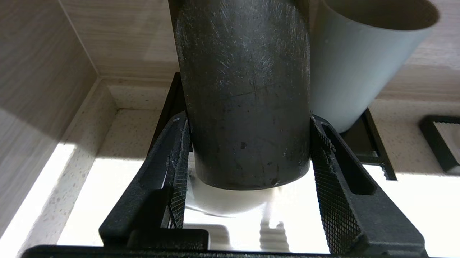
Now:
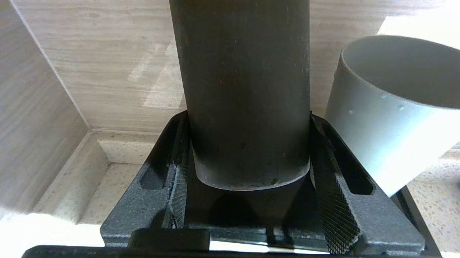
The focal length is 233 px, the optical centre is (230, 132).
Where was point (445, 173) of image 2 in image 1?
[406, 113]
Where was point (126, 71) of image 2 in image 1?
[133, 17]
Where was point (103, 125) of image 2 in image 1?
[111, 72]
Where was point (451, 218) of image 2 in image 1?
[407, 148]
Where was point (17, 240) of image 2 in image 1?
[53, 161]
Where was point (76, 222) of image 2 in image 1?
[95, 154]
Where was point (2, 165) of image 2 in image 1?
[36, 95]
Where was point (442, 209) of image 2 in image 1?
[401, 142]
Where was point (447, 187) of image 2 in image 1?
[407, 126]
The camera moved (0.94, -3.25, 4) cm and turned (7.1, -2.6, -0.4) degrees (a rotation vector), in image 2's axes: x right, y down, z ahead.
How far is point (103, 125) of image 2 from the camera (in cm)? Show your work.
In image 1: (111, 72)
Lens distortion: small
Without the rotation = (111, 72) rotated by (-7.1, 2.6, 0.4) degrees = (127, 102)
Disparity in x = 127 - 103 = 24 px
Pixels from centre = 127 - 230 = -103 px
Depth = (focal length * move right - pixels from centre * move ahead) / disparity = (233 * 0.94 - (-103) * 4) / 24 = (219.02 - (-412)) / 24 = 631.02 / 24 = 26.3 cm
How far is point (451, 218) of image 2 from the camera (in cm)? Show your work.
In image 1: (407, 148)
Lens distortion: small
Without the rotation = (407, 148) rotated by (-7.1, 2.6, 0.4) degrees = (427, 180)
Disparity in y = 180 - 218 = -38 px
Pixels from centre = 180 - 132 = 48 px
Depth = (focal length * move down - pixels from centre * move ahead) / disparity = (233 * (-3.25) - 48 * 4) / (-38) = (-757.25 - 192) / (-38) = -949.25 / (-38) = 25.0 cm
